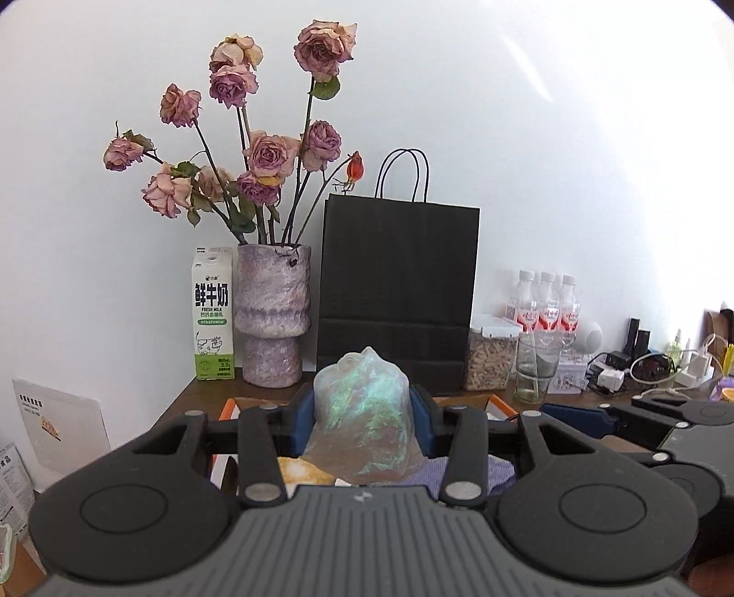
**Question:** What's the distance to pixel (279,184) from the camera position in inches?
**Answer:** 16.8 inches.

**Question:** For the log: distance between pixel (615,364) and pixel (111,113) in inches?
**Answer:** 53.2 inches.

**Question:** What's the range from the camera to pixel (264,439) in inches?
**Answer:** 3.1 inches.

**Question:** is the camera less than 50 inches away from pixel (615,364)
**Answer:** Yes.

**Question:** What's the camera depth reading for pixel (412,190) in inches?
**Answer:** 24.4 inches.

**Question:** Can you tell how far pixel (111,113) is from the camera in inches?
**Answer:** 20.7 inches.

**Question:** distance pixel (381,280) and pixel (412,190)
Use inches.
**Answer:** 7.9 inches.

